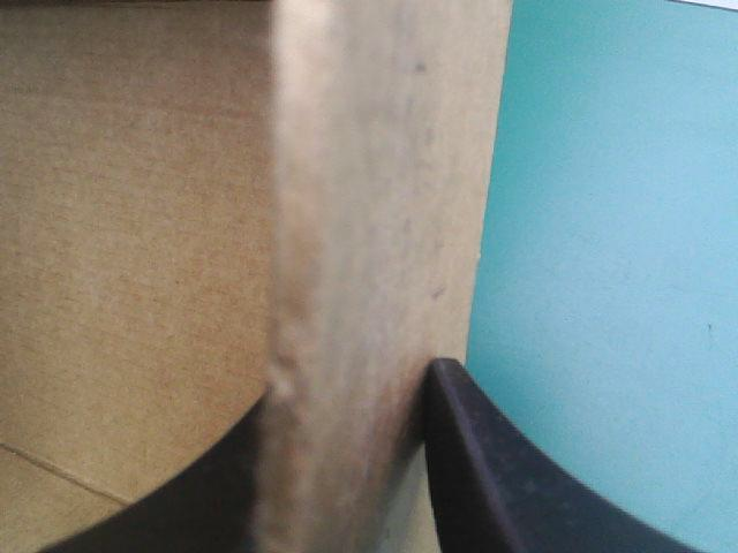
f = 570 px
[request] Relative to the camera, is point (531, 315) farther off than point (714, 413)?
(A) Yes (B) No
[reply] (A)
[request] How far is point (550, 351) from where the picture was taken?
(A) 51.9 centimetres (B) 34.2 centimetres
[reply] (B)
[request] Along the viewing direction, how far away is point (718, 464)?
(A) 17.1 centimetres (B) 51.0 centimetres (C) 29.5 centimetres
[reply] (C)
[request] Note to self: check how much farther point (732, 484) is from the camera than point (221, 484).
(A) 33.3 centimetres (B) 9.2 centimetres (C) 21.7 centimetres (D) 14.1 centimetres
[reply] (C)
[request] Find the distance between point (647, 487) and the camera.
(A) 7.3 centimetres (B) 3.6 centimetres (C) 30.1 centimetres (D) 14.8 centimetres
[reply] (C)
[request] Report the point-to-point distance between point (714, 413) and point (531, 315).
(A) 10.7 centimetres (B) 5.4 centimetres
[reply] (A)
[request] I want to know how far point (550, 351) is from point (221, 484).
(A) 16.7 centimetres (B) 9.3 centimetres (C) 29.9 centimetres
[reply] (C)
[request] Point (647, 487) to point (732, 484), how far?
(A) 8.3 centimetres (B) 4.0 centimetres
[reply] (B)
